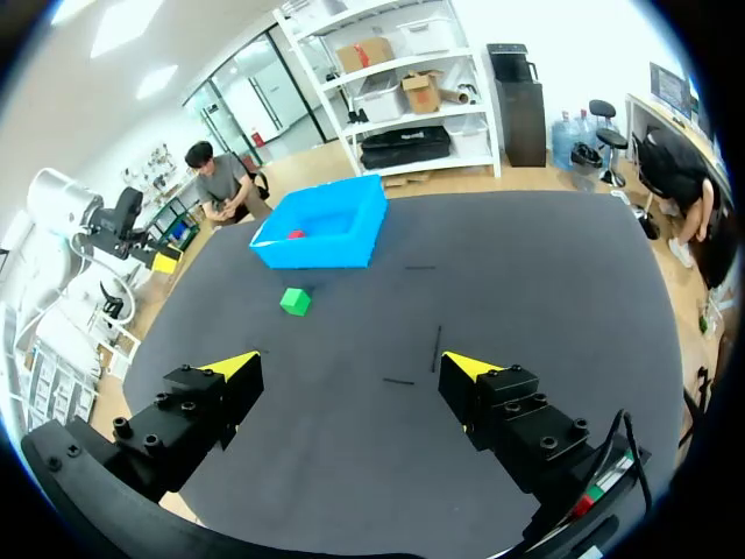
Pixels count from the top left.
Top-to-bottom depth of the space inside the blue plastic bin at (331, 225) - 7.1 centimeters
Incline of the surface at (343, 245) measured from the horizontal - 87 degrees
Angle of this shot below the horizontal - 47 degrees
